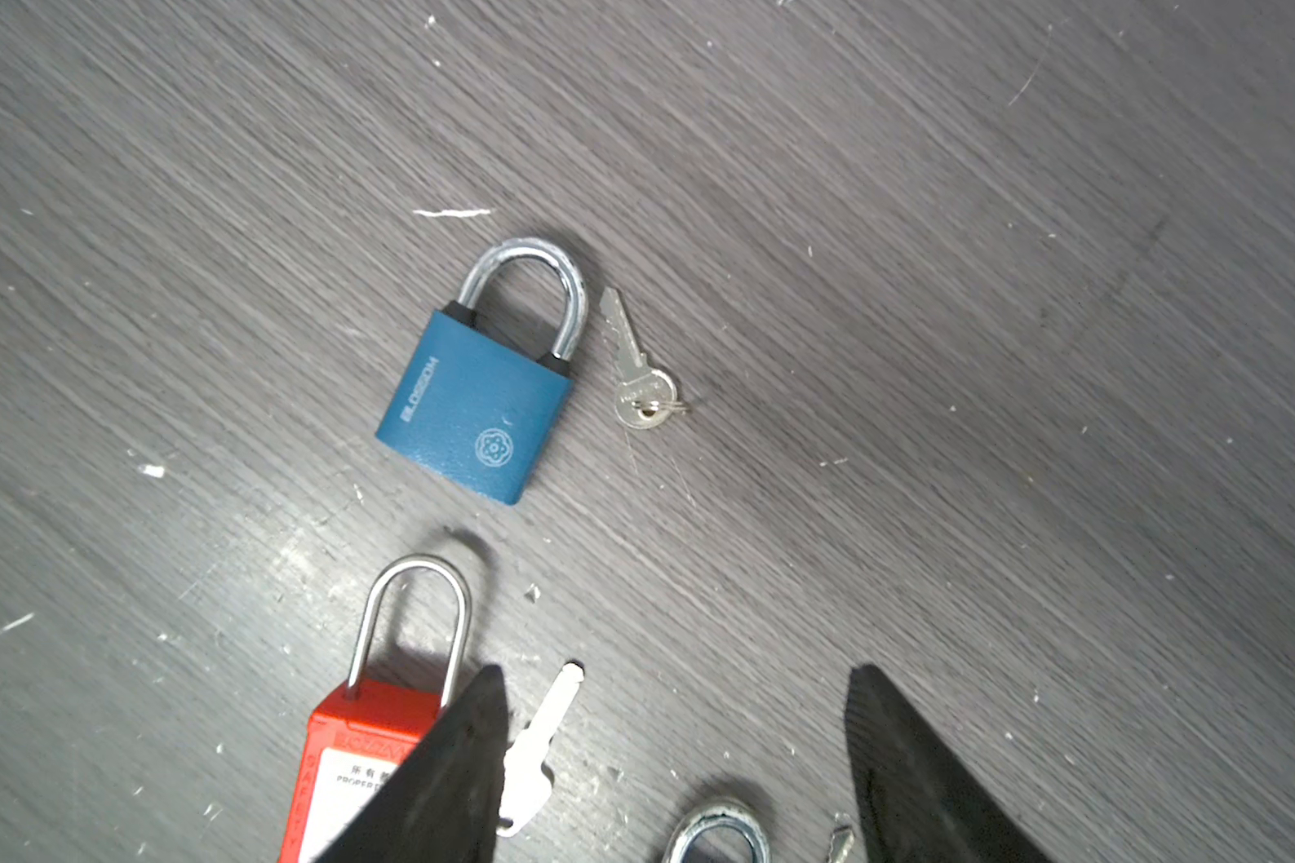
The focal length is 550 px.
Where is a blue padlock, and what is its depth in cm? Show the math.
Pixel: (476, 402)
Endpoints: (427, 326), (567, 393)
Span in pixels = sqrt((567 - 427)^2 + (393 - 326)^2) = 155 px
Actual span: about 4.3 cm
Distance = focal length * actual span / span in pixels = 550 * 4.3 / 155 = 15.3 cm
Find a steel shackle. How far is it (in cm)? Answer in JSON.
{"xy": [416, 562], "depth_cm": 16.0}
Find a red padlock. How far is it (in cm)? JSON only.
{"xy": [372, 722], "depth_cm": 15.1}
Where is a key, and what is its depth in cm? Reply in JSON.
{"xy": [525, 793], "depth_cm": 17.0}
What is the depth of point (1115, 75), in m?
0.18
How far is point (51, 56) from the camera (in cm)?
16.8
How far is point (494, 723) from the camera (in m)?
0.08
